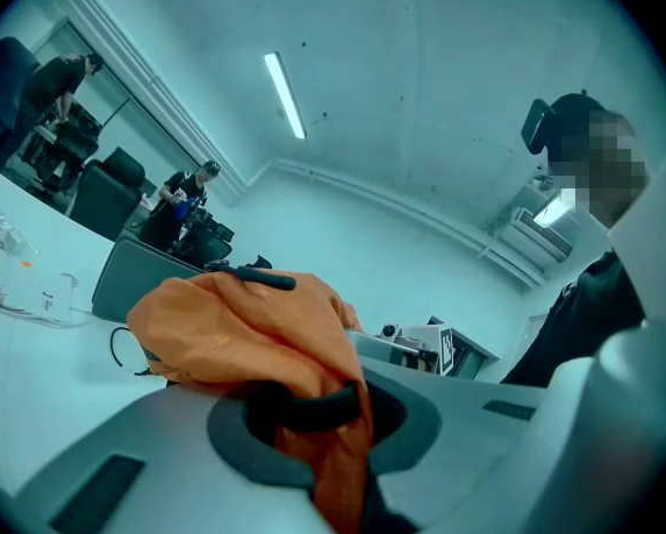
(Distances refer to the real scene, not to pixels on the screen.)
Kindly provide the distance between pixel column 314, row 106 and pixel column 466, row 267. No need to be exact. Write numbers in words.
Three hundred twenty centimetres.
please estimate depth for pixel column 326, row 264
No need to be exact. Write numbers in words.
Two hundred fifty centimetres.
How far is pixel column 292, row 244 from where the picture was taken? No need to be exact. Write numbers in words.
Two hundred seventy-one centimetres.
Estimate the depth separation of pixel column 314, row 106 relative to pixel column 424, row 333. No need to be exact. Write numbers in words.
One hundred ninety-one centimetres.
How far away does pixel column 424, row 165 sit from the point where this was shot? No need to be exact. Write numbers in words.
Two hundred thirteen centimetres.
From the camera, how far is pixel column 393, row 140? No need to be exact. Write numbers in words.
Two hundred eight centimetres.
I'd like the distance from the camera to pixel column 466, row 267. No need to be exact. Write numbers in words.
Two hundred twelve centimetres.
